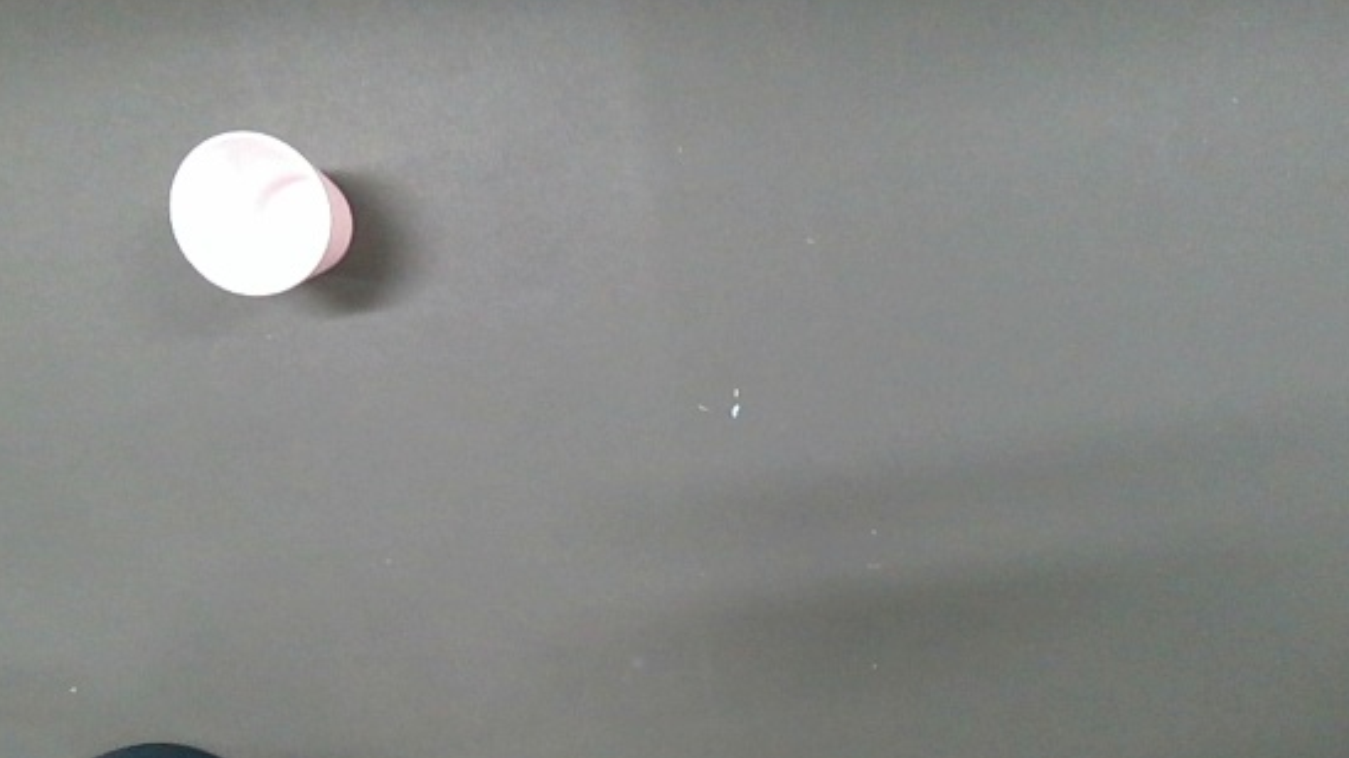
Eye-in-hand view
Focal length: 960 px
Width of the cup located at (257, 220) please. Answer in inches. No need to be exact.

3

